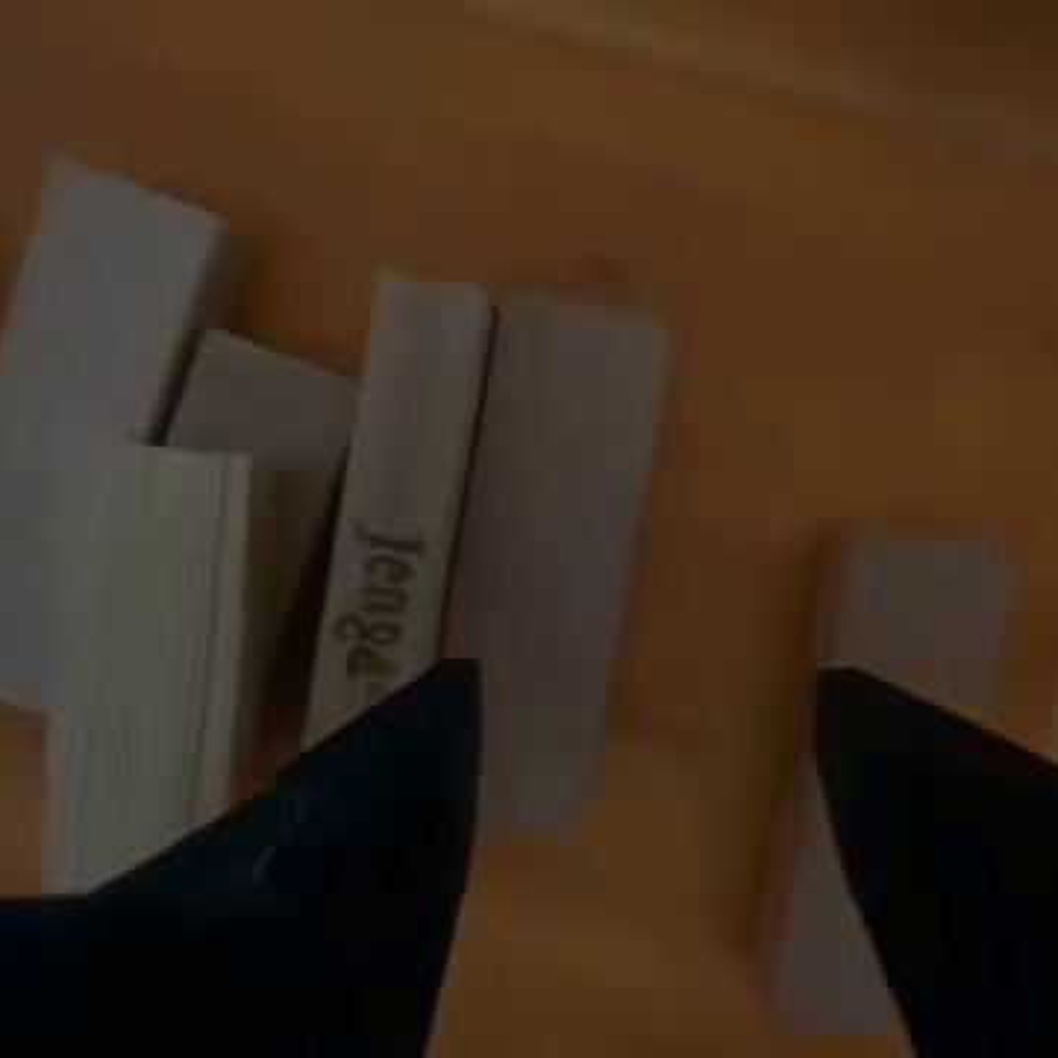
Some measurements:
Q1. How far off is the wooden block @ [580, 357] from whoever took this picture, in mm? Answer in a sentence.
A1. The wooden block @ [580, 357] is at a depth of 133 millimeters.

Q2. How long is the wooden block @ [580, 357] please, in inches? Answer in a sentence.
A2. The real-world length of the wooden block @ [580, 357] comes to approximately 3 inches.

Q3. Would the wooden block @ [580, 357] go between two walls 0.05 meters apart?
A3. yes

